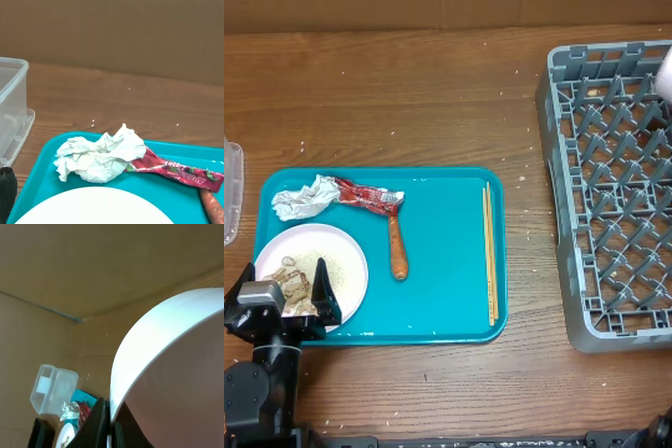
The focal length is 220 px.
From the hand's current position, the crumpled napkin near [99, 156] is to the left.
For the fingertips to be even with the red wrapper near [182, 173], the arm must advance 14.8 centimetres.
Lining my fingers up with the red wrapper near [182, 173] takes a sideways move of 7.6 centimetres right.
From where the picture was taken, the crumpled napkin near [99, 156] is about 27.6 centimetres away.
